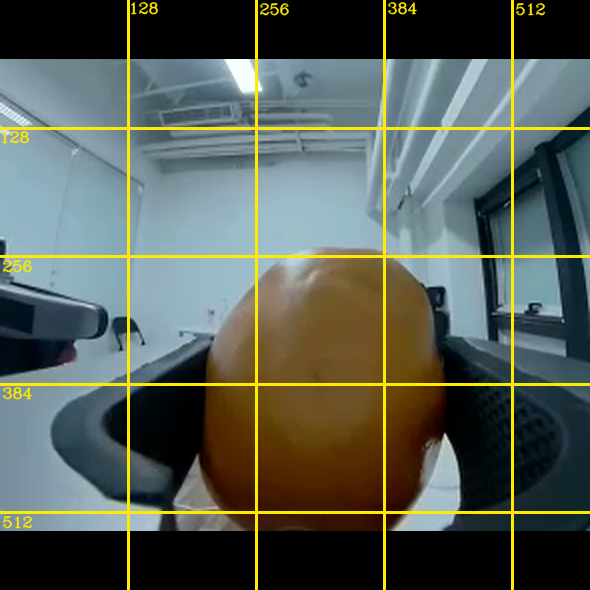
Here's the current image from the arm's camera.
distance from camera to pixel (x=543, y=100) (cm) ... 73.6
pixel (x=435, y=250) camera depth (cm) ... 249.1
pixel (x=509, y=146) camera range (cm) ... 112.9
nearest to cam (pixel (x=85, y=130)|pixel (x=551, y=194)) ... pixel (x=551, y=194)
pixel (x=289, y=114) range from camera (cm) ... 294.5
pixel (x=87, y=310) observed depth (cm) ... 20.8
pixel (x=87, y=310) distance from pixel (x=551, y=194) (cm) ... 171.7
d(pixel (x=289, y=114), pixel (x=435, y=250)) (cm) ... 216.0
